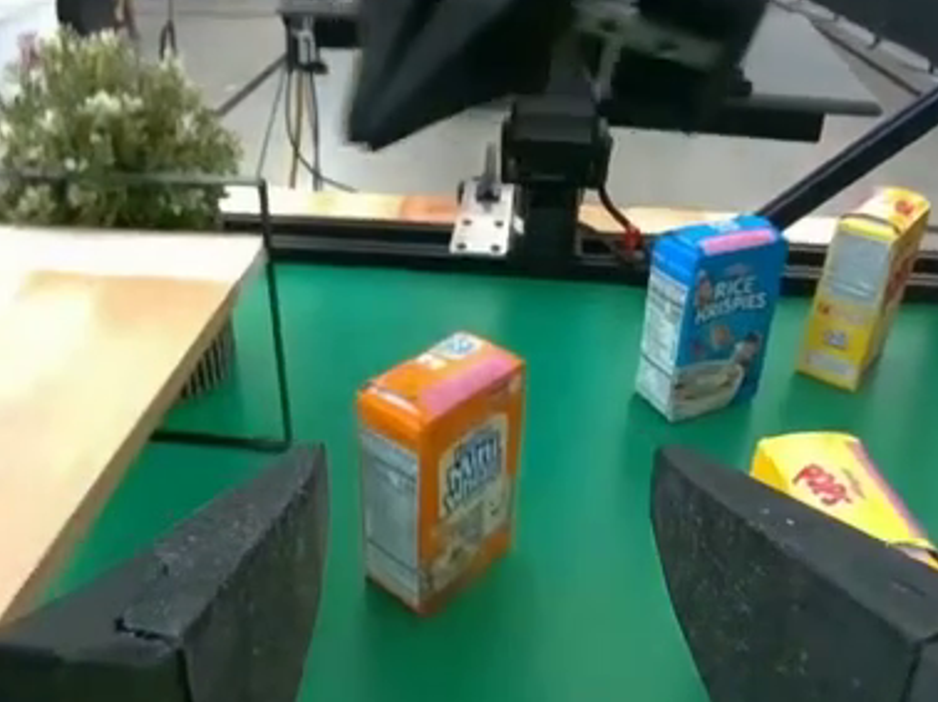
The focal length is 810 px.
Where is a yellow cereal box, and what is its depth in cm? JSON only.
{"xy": [877, 239], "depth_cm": 50.6}
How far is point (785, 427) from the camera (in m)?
0.528
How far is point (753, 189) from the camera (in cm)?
300.9
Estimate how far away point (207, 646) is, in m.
0.064
